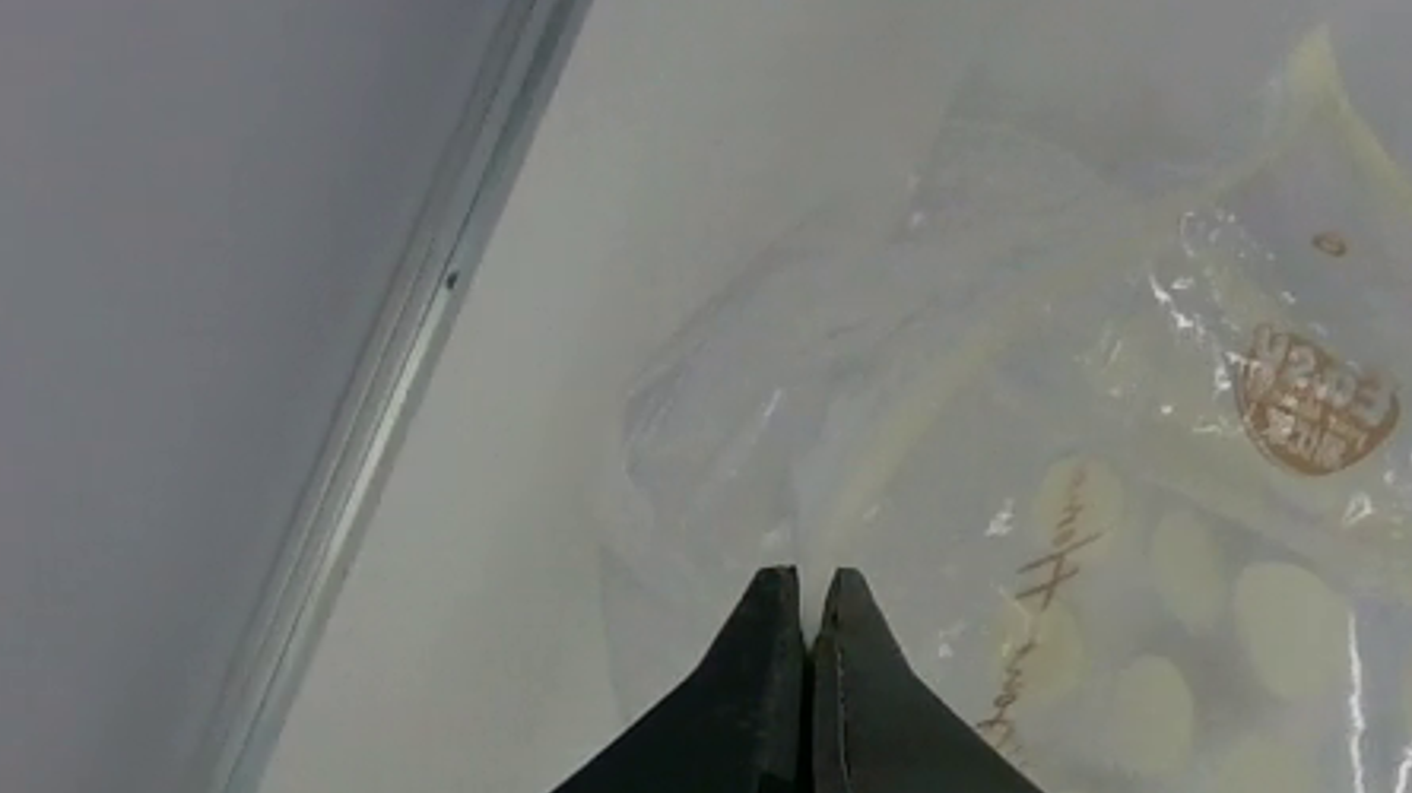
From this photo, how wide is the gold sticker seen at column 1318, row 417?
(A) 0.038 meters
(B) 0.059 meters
A

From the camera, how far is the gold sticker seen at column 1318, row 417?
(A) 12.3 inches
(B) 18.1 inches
A

